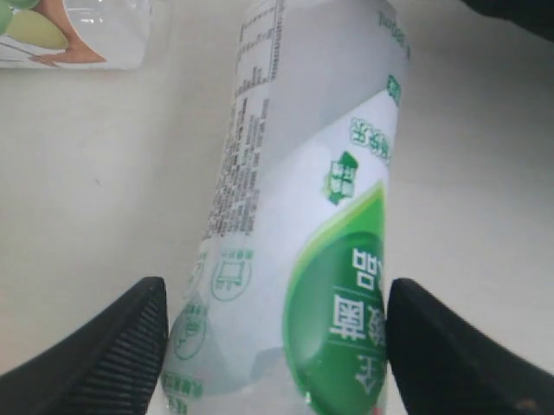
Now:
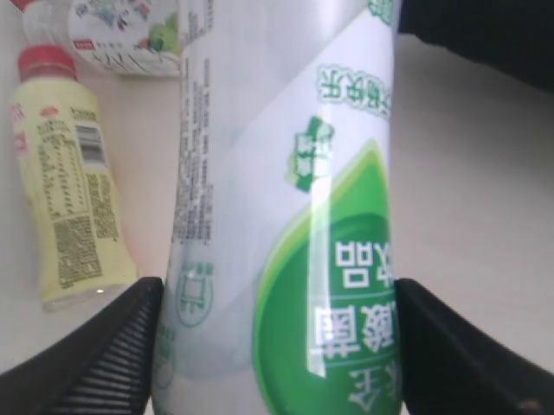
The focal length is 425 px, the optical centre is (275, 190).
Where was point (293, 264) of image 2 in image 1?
moved
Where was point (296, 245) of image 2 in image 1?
moved
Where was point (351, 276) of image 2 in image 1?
moved
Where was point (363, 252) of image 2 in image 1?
moved
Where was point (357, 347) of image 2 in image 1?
moved
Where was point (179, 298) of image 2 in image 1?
moved
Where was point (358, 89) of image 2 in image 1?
moved
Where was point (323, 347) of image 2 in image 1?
moved
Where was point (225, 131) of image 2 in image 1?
moved
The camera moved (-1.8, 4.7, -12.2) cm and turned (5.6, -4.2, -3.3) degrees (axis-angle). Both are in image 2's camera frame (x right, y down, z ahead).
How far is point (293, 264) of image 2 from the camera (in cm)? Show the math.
Match in image 1: it moved, so can't triangulate
Estimated depth: about 8.6 cm
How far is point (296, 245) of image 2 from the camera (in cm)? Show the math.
Match in image 1: it moved, so can't triangulate
Estimated depth: about 8.6 cm
